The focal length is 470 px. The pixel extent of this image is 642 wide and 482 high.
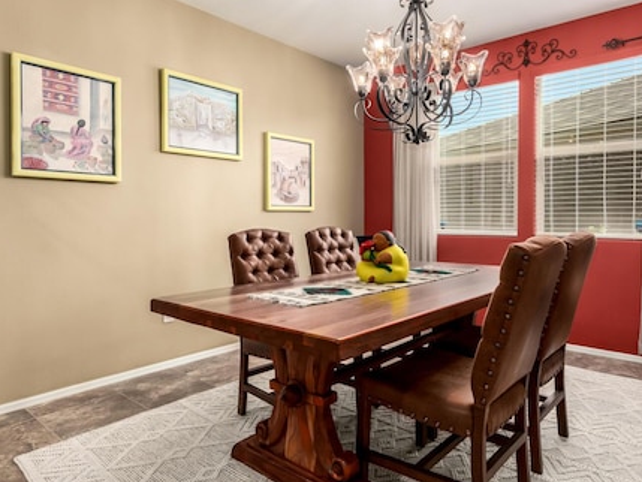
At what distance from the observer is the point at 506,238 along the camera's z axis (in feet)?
13.5

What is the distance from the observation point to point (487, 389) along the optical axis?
1434mm

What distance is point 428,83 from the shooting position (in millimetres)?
2585

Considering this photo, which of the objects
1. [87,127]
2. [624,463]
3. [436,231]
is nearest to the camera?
[624,463]

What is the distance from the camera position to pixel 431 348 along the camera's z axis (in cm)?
210

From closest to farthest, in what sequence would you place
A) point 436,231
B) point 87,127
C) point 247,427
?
point 247,427
point 87,127
point 436,231

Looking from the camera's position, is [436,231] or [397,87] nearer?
[397,87]

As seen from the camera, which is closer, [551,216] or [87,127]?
[87,127]

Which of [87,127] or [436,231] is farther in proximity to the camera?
[436,231]

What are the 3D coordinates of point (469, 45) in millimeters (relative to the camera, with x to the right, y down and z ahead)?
(1395, -1836, 4273)

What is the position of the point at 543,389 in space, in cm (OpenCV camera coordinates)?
(144, 95, 299)

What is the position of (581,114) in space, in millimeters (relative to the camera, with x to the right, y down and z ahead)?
(2102, -1020, 3644)

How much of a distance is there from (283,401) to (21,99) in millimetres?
2248

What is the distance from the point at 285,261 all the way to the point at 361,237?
85.6 inches

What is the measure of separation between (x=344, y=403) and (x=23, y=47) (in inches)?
107

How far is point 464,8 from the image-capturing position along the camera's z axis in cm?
346

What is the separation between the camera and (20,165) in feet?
8.85

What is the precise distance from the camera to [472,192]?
14.2 ft

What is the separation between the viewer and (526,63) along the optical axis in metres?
3.90

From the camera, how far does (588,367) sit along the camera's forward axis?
10.9 ft

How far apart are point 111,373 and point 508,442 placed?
2.53 meters

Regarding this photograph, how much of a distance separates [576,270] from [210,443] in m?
1.83

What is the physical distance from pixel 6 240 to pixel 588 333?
13.3 feet
